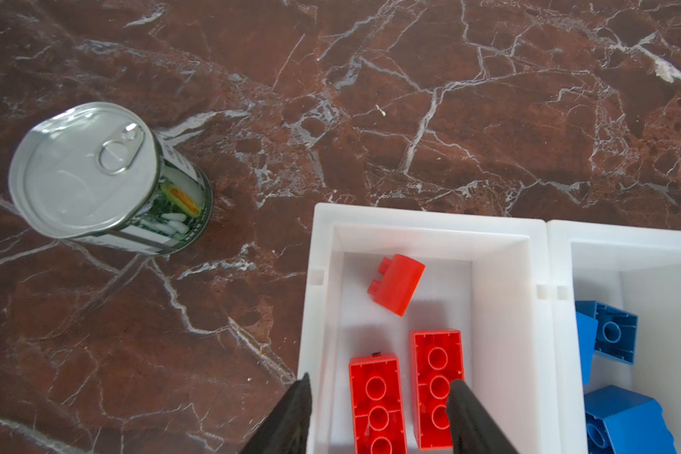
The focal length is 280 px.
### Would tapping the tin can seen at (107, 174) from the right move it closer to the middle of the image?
No.

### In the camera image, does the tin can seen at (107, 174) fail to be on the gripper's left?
No.

